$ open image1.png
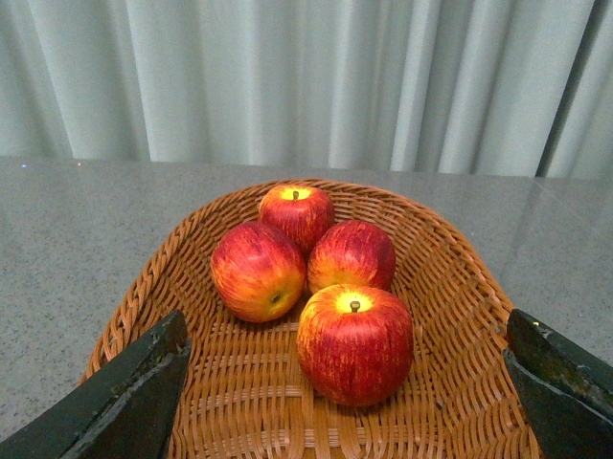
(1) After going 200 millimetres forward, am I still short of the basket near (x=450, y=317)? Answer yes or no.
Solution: No.
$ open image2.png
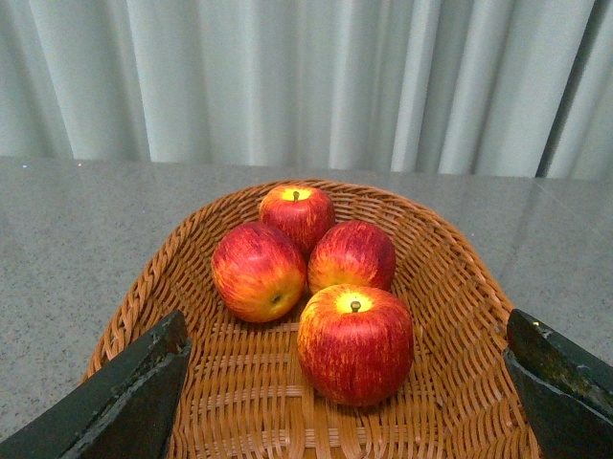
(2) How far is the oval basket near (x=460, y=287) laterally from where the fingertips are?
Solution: It's 102 millimetres right.
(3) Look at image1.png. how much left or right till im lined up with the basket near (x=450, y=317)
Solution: My estimate is 93 millimetres right.
